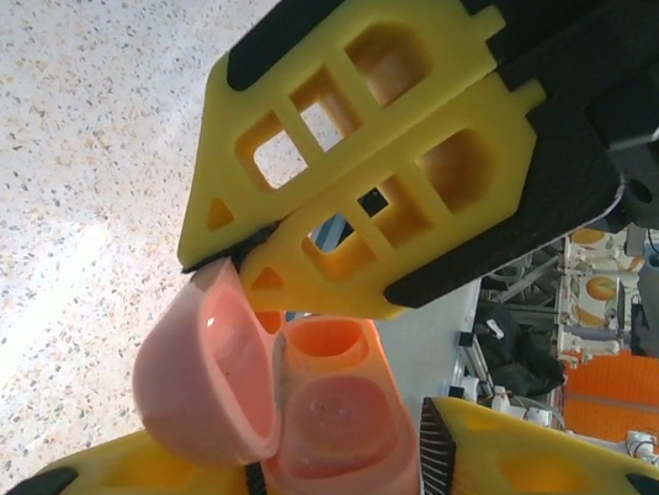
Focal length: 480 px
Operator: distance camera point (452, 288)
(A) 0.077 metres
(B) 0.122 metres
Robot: A
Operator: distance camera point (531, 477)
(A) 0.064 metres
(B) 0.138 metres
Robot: A
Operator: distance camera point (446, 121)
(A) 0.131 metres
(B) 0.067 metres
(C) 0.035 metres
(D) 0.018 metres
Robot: B
